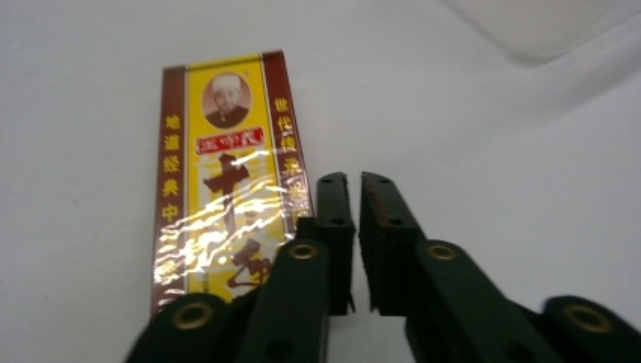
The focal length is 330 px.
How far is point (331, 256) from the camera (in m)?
0.078
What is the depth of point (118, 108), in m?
0.180
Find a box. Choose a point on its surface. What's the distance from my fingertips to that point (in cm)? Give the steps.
Where the fingertips would meet: pixel (348, 203), depth ≈ 11.4 cm
Box: pixel (232, 188), depth ≈ 13.1 cm
Ahead = object depth - fingertip depth = 13.1 - 11.4 = 1.7 cm
Right of the fingertips ≈ -4.5 cm
Down from the fingertips ≈ -0.5 cm
Distance = √(ahead² + right² + down²) = √(1.7² + (-4.5)² + (-0.5)²) = 4.8 cm
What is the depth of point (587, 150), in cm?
16.2
